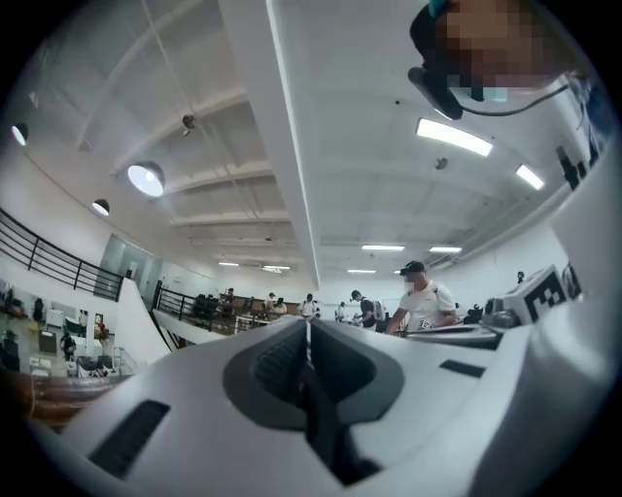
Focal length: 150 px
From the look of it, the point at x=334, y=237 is 5.16 m from the camera.
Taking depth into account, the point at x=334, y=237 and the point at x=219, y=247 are 4.90 m apart.
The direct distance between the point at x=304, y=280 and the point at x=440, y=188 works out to 5.57 m.
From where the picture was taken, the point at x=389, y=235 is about 4.74 m away.
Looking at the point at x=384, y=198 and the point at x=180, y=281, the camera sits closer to the point at x=384, y=198.
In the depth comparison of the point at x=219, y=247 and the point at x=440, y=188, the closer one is the point at x=440, y=188.
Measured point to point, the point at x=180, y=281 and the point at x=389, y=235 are 8.19 m apart.
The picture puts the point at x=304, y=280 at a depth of 6.13 m.
